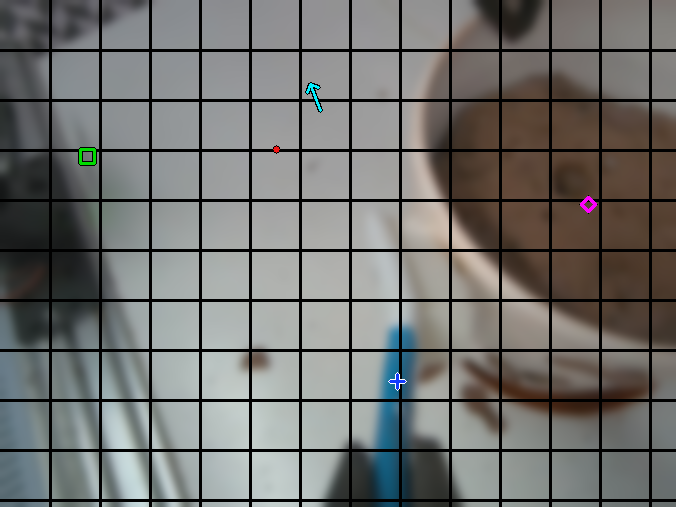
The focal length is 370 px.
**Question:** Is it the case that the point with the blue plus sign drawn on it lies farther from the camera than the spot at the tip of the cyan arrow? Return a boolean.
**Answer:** False

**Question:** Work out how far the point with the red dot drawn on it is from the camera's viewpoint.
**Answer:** The estimated depth of the point with the red dot drawn on it from the camera is 387 mm.

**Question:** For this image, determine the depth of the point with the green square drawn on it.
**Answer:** The point with the green square drawn on it sits 416 mm from the camera.

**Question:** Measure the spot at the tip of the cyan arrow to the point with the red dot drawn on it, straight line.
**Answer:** The actual distance between the spot at the tip of the cyan arrow and the point with the red dot drawn on it is close to 88 mm.

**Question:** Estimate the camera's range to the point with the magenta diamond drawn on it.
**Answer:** The range from the camera to the point with the magenta diamond drawn on it is 185 mm.

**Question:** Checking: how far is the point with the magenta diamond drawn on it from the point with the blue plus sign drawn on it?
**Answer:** distance from the point with the magenta diamond drawn on it to the point with the blue plus sign drawn on it is roughly 157 mm

